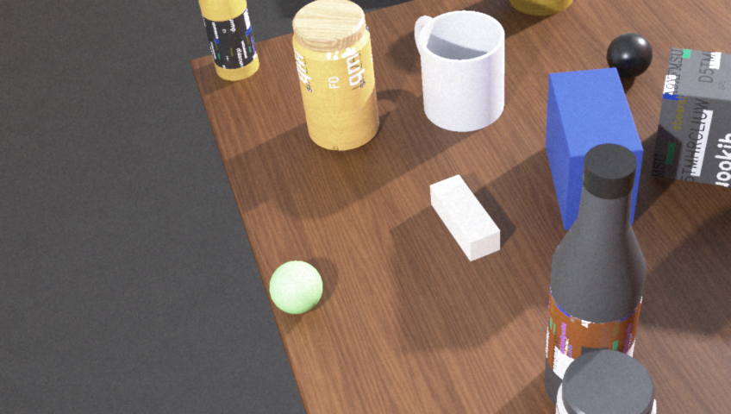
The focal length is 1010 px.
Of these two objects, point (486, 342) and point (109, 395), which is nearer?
point (486, 342)

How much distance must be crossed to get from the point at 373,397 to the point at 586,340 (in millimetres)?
179

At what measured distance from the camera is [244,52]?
1.024 metres

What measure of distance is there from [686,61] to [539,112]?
0.160 m

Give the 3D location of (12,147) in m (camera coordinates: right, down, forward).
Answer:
(-0.695, -0.116, 1.982)

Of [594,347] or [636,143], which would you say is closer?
[594,347]

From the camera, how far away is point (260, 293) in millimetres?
1665

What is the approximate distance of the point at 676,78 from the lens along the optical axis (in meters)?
0.836

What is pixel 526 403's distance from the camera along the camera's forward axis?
2.447 feet

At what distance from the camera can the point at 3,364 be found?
161.3 centimetres

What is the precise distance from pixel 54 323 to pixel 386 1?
39.91 inches

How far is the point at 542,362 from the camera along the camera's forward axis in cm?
76.9

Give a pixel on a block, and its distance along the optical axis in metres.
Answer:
(465, 217), 0.849 metres

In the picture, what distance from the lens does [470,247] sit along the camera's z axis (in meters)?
0.833

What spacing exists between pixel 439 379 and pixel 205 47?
1519 mm

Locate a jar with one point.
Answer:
(336, 73)

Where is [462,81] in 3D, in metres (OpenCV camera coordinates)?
(0.088, -0.114, 0.914)

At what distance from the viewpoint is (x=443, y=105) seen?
942mm
